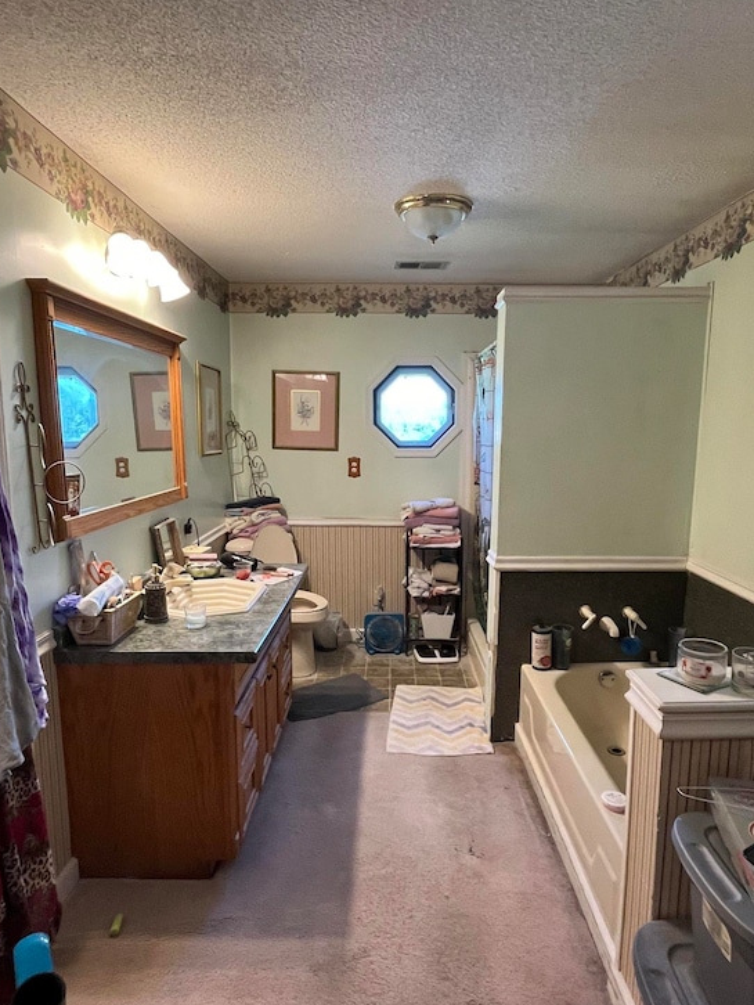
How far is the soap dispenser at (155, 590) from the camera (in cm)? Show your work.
Opposite edges: (154, 564), (158, 624)
Physical size ≈ 21.6 cm
Size in the image = √((158 - 154)² + (624 - 564)²) = 60 px
Focal length ≈ 620 px
Distance = focal length × physical size / size in the image = 620 × 21.6 / 60 = 223.2 cm
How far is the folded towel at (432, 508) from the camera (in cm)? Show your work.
Opposite edges: (400, 511), (457, 506)
Physical size ≈ 36.1 cm
Size in the image = √((457 - 400)² + (511 - 506)²) = 57 px
Distance = focal length × physical size / size in the image = 620 × 36.1 / 57 = 392.7 cm
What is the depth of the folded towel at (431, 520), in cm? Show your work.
Opposite edges: (403, 522), (459, 518)
Physical size ≈ 35.1 cm
Size in the image = √((459 - 403)² + (522 - 518)²) = 56 px
Distance = focal length × physical size / size in the image = 620 × 35.1 / 56 = 388.6 cm
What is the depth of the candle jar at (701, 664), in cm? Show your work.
Opposite edges: (701, 638), (701, 691)
Physical size ≈ 12.9 cm
Size in the image = 691 - 638 = 53 px
Distance = focal length × physical size / size in the image = 620 × 12.9 / 53 = 150.9 cm
